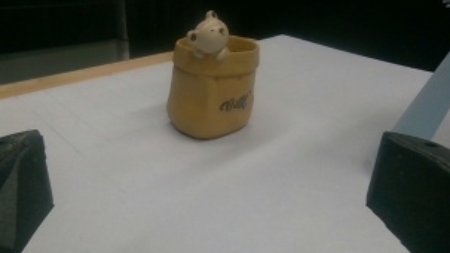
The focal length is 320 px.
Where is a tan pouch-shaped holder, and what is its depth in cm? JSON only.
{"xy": [211, 93], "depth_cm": 27.3}
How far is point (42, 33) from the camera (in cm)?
152.4
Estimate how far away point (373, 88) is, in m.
0.434
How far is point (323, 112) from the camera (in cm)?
36.2
